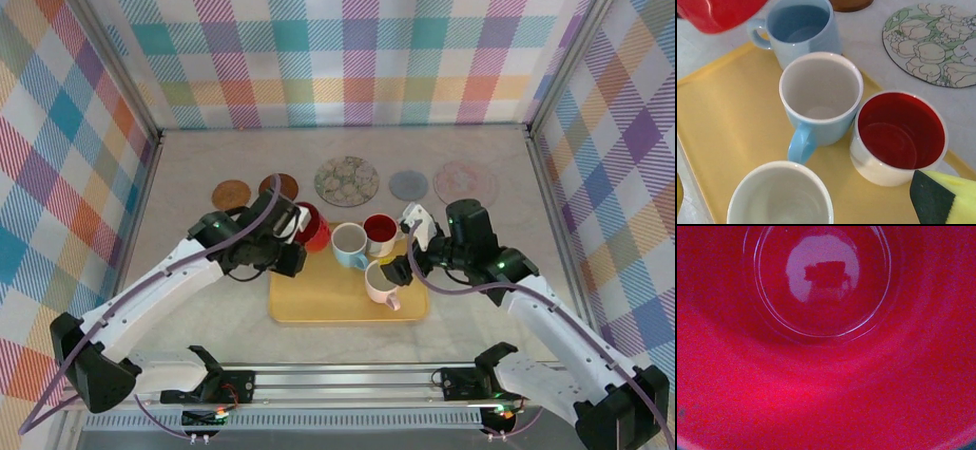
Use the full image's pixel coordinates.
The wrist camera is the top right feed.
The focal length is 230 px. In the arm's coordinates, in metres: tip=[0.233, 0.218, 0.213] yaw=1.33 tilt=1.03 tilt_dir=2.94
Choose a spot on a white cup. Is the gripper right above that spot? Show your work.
White cup: pixel (781, 204)
Where the gripper would land: (807, 222)
Offset right in the picture ≈ -0.028 m
Offset up in the picture ≈ 0.018 m
Picture right, in the arm's axes = (cos(yaw), sin(yaw)) = (cos(1.33), sin(1.33)) = (0.238, 0.971)
Picture up, in the arm's axes = (-sin(yaw), cos(yaw)) = (-0.971, 0.238)
Move = offset right * picture right + offset up * picture up = -0.028 * (0.238, 0.971) + 0.018 * (-0.971, 0.238) = (-0.024, -0.023) m
New position = tip + move = (0.233, 0.218) + (-0.024, -0.023) = (0.209, 0.195) m
Length of the move = sqrt((-0.024)^2 + (-0.023)^2) = 0.033 m
Lined up (within 0.02 m)? 0.033 >= 0.02, so no
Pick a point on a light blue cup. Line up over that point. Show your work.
Light blue cup: pixel (820, 95)
Where the gripper would land: (807, 222)
Offset right in the picture ≈ 0.024 m
Offset up in the picture ≈ 0.146 m
Picture right, in the arm's axes = (cos(yaw), sin(yaw)) = (cos(1.33), sin(1.33)) = (0.238, 0.971)
Picture up, in the arm's axes = (-sin(yaw), cos(yaw)) = (-0.971, 0.238)
Move = offset right * picture right + offset up * picture up = 0.024 * (0.238, 0.971) + 0.146 * (-0.971, 0.238) = (-0.136, 0.058) m
New position = tip + move = (0.233, 0.218) + (-0.136, 0.058) = (0.097, 0.276) m
Length of the move = sqrt((-0.136)^2 + 0.058^2) = 0.148 m
Lined up to begin with (within 0.02 m)? 0.148 >= 0.02, so no
